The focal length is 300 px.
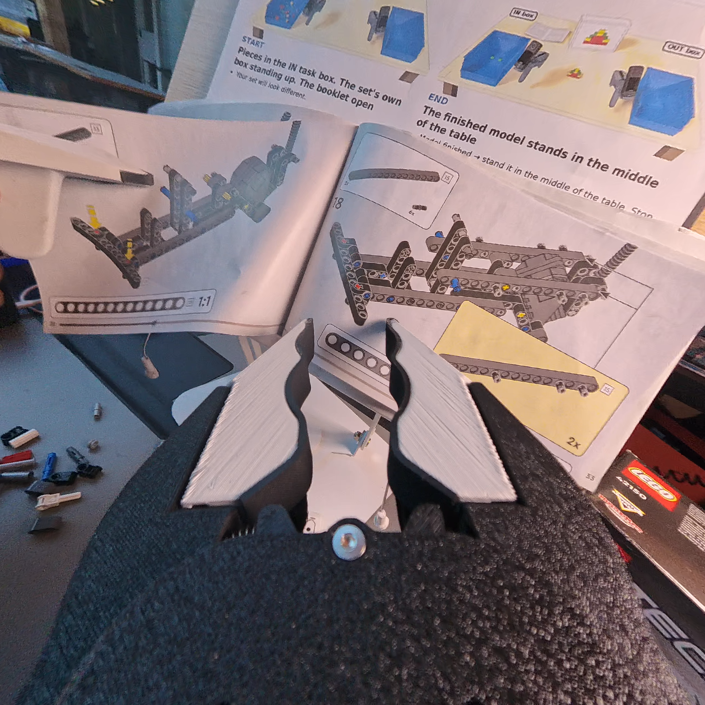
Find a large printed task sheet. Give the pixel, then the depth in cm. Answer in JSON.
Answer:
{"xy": [496, 95], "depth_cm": 15.3}

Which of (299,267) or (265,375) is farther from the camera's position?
(299,267)

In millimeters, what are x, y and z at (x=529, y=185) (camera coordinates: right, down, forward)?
(85, -81, 143)

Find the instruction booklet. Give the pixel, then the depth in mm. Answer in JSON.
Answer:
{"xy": [496, 267], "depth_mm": 147}

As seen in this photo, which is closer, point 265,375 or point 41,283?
point 265,375

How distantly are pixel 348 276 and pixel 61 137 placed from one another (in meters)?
0.167

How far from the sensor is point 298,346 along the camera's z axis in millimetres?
114

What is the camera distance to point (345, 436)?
0.335 m

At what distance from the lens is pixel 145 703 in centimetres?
3.7

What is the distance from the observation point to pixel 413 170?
0.152 meters

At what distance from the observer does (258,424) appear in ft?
0.261

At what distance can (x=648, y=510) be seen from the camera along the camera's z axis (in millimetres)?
186

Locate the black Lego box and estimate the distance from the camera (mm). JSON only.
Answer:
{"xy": [656, 507], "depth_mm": 190}

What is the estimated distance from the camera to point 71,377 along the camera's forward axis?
0.306 metres

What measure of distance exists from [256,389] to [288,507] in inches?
1.39

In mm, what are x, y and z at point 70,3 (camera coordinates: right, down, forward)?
(-3592, -4447, 3765)

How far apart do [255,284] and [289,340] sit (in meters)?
0.076

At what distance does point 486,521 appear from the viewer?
59 mm

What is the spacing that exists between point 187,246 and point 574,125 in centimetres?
21.5

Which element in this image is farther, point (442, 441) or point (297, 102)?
point (297, 102)
